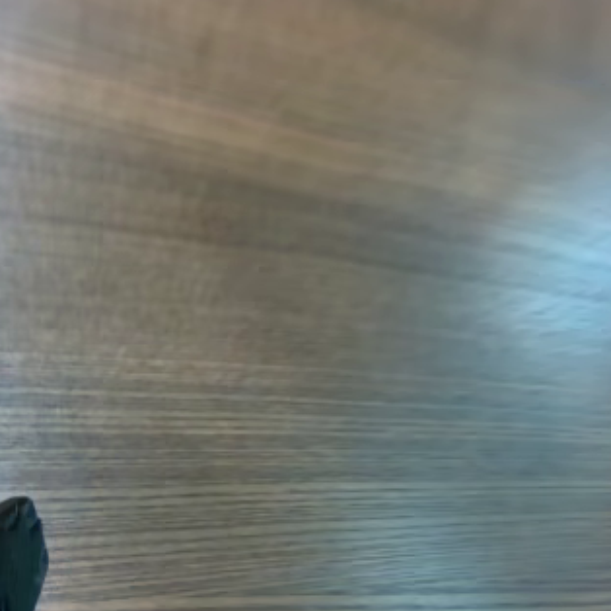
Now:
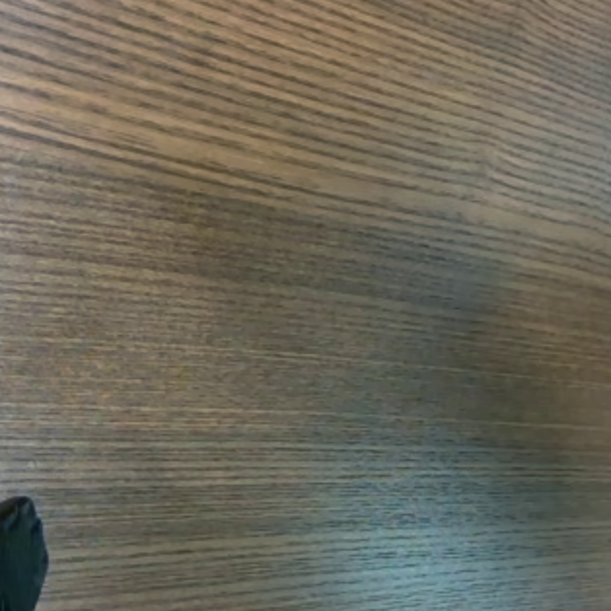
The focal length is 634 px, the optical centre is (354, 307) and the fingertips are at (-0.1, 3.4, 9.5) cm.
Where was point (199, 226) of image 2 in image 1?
[203, 199]
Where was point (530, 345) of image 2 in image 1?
[514, 309]
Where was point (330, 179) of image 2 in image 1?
[320, 156]
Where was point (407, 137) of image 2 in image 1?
[391, 118]
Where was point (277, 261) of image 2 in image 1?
[274, 231]
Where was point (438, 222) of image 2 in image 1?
[422, 195]
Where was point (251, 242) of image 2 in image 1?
[250, 213]
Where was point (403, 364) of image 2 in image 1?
[393, 325]
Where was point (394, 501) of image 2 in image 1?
[389, 454]
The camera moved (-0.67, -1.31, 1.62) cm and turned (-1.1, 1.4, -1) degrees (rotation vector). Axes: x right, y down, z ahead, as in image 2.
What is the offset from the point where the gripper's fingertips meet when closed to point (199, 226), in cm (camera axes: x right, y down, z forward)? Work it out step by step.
In image 1: (203, 199)
Lens distortion: small
Without the rotation = (203, 199) rotated by (1.1, -1.4, 1) degrees = (188, 183)
Parallax in y = 183 − 226 = -43 px
Pixels from centre = 183 − 307 = -124 px
Depth = (focal length × move down − pixels from centre × move ahead) / parallax = (634 × (-1.31) − (-124) × 1.62) / (-43) = (-830.54 − (-200.88)) / (-43) = -629.66 / (-43) = 14.6 cm
Right of the camera = (x − centre x) × depth / focal length = (199 − 354) × 14.6 / 634 = -3.6 cm
Down from the camera = (y − centre y) × depth / focal length = (226 − 307) × 14.6 / 634 = -1.9 cm
From the fingertips = (right, down, depth) − fingertips = (-3.6, -1.9, 14.6) − (-0.1, 3.4, 9.5) = (-3.5, -5.3, 5.1) cm
Is that point where the fingertips would close? no
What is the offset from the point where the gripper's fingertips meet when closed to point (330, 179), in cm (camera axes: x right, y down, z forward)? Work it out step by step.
In image 1: (320, 156)
Lens distortion: small
Without the rotation = (320, 156) rotated by (1.1, -1.4, 1) degrees = (307, 142)
Parallax in y = 142 − 179 = -37 px
Pixels from centre = 142 − 307 = -165 px
Depth = (focal length × move down − pixels from centre × move ahead) / parallax = (634 × (-1.31) − (-165) × 1.62) / (-37) = (-830.54 − (-267.3)) / (-37) = -563.24 / (-37) = 15.2 cm
Right of the camera = (x − centre x) × depth / focal length = (330 − 354) × 15.2 / 634 = -0.6 cm
Down from the camera = (y − centre y) × depth / focal length = (179 − 307) × 15.2 / 634 = -3.1 cm
From the fingertips = (right, down, depth) − fingertips = (-0.6, -3.1, 15.2) − (-0.1, 3.4, 9.5) = (-0.5, -6.5, 5.7) cm
Is that point where the fingertips would close? no
